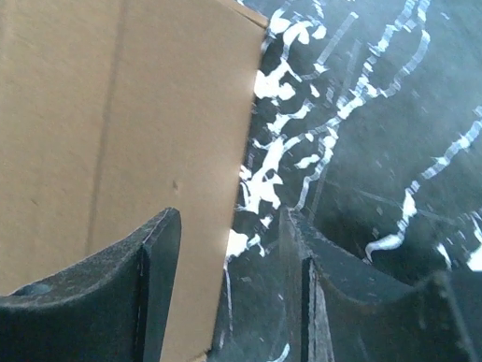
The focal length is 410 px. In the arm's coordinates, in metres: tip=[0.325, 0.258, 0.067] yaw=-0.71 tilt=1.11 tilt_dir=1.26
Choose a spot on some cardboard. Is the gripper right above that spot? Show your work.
Cardboard: at (64, 122)
Spot straight below the gripper: (298, 214)
Error right in the picture ≈ -0.032 m
Error up in the picture ≈ 0.032 m
Picture right, in the arm's axes = (cos(yaw), sin(yaw)) = (cos(-0.71), sin(-0.71)) = (0.758, -0.652)
Picture up, in the arm's axes = (-sin(yaw), cos(yaw)) = (0.652, 0.758)
Move = error right · picture right + error up · picture up = -0.032 · (0.758, -0.652) + 0.032 · (0.652, 0.758) = (-0.003, 0.045) m
New position = tip + move = (0.325, 0.258) + (-0.003, 0.045) = (0.322, 0.303) m
Distance to move = √((-0.003)² + 0.045²) = 0.045 m
Lined up (within 0.02 m)? 0.045 ≥ 0.02, so no
